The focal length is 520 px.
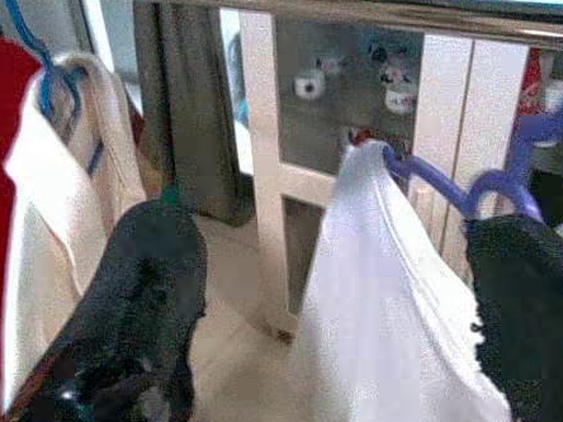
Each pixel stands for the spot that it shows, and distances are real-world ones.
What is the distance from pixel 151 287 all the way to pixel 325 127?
86.6 cm

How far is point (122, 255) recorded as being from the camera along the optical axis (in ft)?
0.259

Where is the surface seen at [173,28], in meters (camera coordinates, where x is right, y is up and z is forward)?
(-0.253, 0.426, 1.185)

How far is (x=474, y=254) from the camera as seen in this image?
3.95 inches

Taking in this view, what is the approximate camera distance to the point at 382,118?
2.763 feet

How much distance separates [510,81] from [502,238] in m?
0.592

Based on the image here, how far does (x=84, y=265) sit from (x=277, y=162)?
0.650 m

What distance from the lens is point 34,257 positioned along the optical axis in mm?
236

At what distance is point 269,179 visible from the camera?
3.018 ft

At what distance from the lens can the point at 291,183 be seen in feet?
2.981

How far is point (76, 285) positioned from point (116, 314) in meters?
0.199

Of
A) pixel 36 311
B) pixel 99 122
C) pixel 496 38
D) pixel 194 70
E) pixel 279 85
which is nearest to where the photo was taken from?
pixel 496 38

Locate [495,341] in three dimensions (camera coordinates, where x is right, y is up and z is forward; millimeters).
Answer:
(38, -23, 92)

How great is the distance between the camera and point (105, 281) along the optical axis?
2.92 inches

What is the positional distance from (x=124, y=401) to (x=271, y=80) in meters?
0.782

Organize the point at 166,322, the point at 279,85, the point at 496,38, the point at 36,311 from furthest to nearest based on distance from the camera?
the point at 279,85 > the point at 36,311 > the point at 496,38 > the point at 166,322

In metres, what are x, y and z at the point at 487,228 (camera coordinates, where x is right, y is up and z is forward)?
(0.039, -0.003, 0.096)

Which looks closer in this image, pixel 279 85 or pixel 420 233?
pixel 420 233

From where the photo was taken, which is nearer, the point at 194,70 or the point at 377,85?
the point at 377,85

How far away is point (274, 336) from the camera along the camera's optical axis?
1.186m

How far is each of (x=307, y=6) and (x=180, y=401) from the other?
0.123 metres

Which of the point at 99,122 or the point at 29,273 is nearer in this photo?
the point at 29,273

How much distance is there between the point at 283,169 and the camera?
0.890 metres
